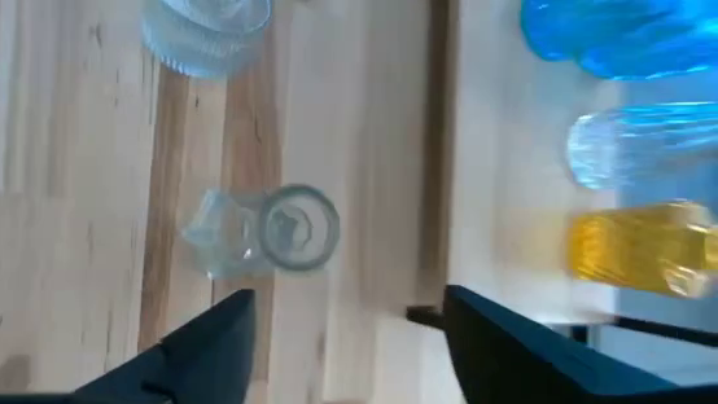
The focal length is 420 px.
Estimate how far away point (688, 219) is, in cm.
29.5
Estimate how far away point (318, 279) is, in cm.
31.4
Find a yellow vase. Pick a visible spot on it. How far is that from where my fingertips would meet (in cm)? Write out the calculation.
Where the fingertips would meet: pixel (352, 304), depth: about 10.9 cm
Yellow vase: pixel (642, 247), depth: about 30.9 cm
Ahead = object depth - fingertip depth = 30.9 - 10.9 = 20.0 cm
Right of the fingertips: about 23.5 cm
Down from the fingertips: about -0.7 cm
Total distance = sqrt(ahead^2 + right^2 + down^2) = sqrt(20.0^2 + 23.5^2 + (-0.7)^2) = 30.9 cm
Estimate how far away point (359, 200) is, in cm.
32.9
